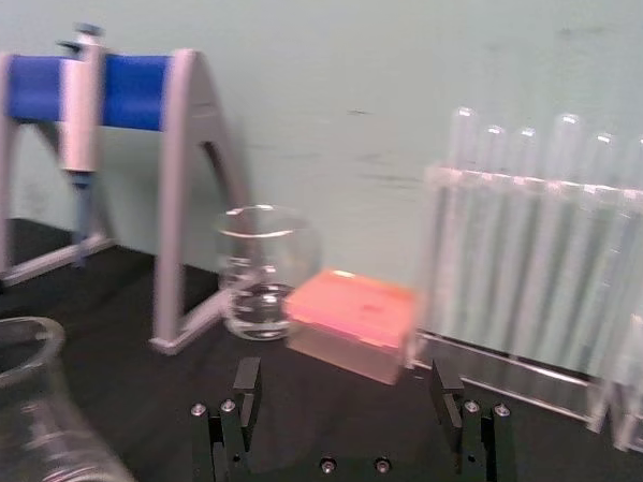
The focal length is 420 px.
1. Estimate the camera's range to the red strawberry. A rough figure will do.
Not visible.
